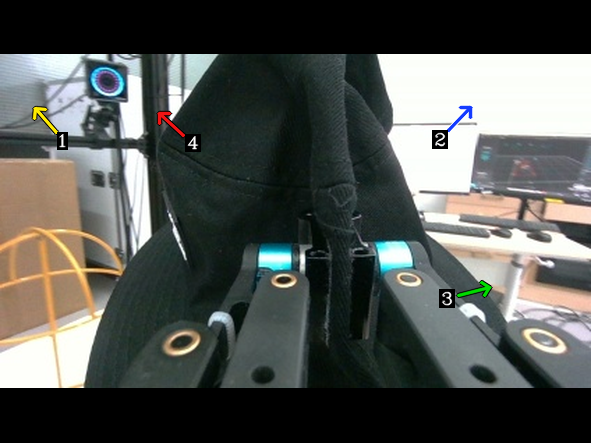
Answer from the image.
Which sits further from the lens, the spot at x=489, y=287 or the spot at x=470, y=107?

The spot at x=470, y=107.

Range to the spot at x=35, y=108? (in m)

~2.25 metres.

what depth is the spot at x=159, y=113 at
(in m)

~1.23 metres.

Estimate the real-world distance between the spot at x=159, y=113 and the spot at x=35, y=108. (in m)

~1.76 metres.

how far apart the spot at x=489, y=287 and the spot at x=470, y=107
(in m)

~1.27 metres.

